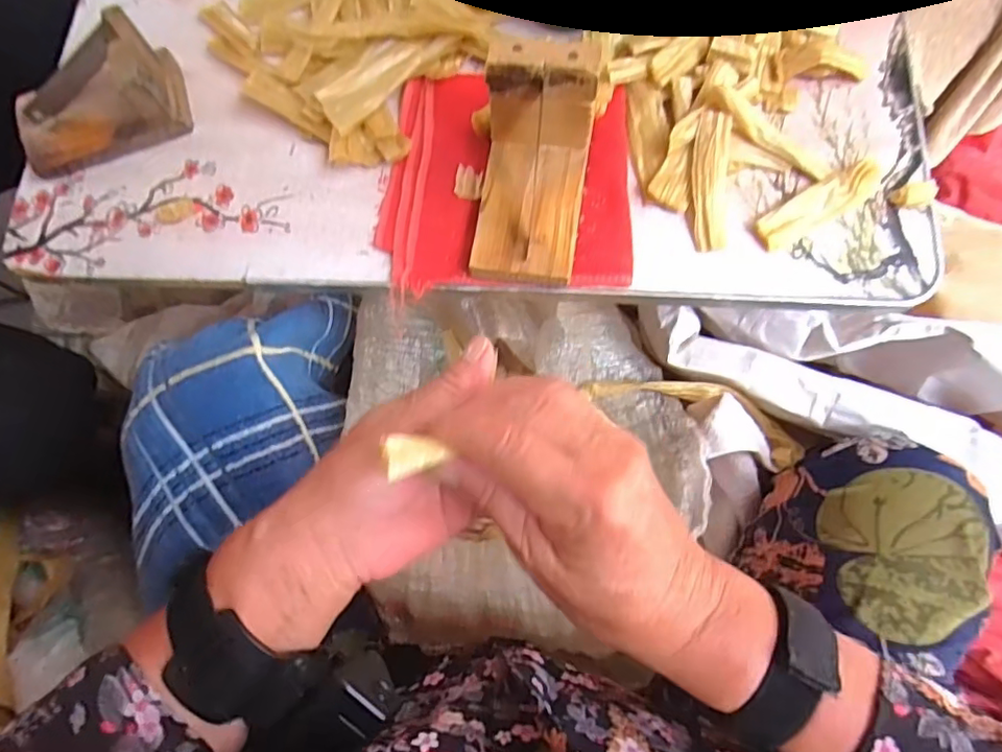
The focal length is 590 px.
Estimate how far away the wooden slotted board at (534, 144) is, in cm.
33.2
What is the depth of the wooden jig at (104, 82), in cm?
39.9
